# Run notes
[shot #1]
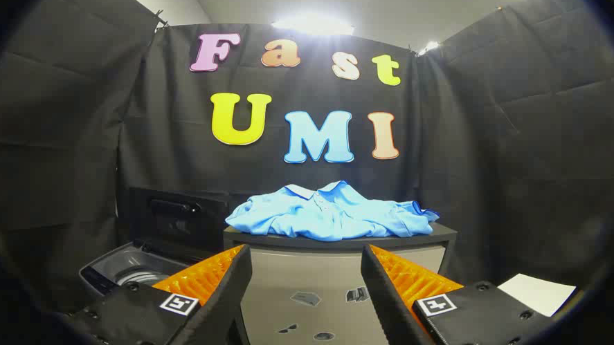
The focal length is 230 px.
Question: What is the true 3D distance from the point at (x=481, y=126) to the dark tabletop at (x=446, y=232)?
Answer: 898 mm

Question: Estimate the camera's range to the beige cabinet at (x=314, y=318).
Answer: 340 mm

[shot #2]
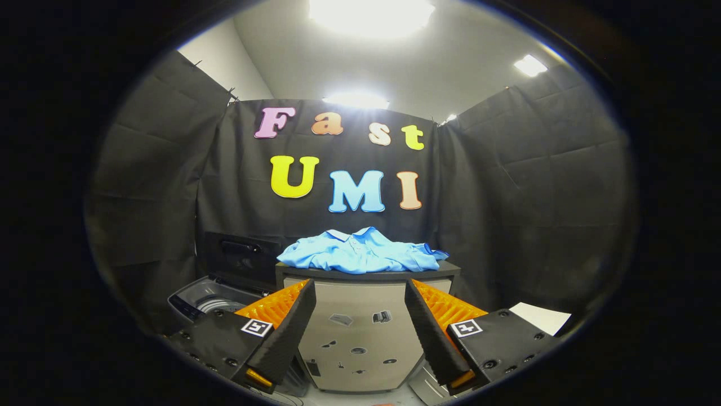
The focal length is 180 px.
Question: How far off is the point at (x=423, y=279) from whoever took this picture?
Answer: 336 mm

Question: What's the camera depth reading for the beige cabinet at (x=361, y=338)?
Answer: 337 mm

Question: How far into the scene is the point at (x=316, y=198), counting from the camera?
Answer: 1139 mm

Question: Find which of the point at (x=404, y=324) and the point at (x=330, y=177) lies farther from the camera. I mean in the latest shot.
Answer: the point at (x=330, y=177)

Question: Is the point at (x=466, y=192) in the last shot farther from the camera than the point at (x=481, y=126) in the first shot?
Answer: yes

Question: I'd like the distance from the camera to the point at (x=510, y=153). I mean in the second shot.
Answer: 792 mm

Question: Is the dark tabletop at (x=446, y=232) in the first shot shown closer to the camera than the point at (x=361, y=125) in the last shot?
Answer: yes

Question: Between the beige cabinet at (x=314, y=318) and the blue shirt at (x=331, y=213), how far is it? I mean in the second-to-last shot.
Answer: 245 mm

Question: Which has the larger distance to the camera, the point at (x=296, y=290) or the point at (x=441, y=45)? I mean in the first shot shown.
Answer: the point at (x=441, y=45)

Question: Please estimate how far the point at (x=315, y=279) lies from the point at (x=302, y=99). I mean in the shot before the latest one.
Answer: 1052 mm

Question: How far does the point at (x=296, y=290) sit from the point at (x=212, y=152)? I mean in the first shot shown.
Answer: 948 mm

